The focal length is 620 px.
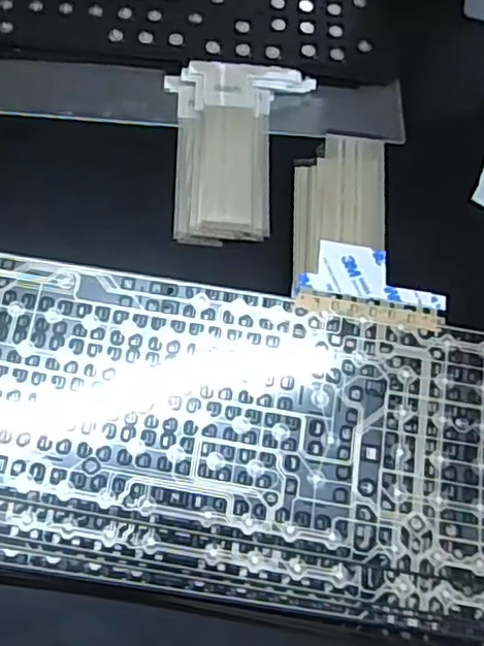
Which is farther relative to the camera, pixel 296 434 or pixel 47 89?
pixel 47 89

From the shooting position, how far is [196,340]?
1.004 ft

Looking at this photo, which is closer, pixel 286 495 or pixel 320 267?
pixel 286 495

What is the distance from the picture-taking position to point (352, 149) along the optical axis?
0.375m

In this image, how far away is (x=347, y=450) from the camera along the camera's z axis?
0.301m

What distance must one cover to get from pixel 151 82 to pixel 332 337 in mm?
208

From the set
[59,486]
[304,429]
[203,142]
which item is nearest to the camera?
[59,486]

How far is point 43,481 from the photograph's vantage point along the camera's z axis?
0.272 meters

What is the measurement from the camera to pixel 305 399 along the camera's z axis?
0.305 metres

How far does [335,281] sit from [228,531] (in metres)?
0.135

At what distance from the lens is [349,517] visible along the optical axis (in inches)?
11.44

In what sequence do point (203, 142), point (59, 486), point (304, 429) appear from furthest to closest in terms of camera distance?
1. point (203, 142)
2. point (304, 429)
3. point (59, 486)

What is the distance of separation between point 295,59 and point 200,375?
0.755 ft

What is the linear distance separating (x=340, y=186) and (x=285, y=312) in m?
0.088

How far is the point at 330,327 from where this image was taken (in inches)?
12.47

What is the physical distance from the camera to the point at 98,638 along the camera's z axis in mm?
276

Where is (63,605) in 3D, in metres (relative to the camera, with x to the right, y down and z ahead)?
(-0.084, 0.133, 0.278)

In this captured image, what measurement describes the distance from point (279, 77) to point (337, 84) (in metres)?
0.043

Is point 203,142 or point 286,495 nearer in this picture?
point 286,495

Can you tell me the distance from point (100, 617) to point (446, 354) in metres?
0.209

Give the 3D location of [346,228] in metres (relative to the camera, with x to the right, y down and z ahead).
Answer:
(0.053, -0.049, 0.344)

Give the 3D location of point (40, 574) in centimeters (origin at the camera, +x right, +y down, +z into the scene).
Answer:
(-8.9, 11.2, 26.2)

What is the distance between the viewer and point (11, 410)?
281 mm
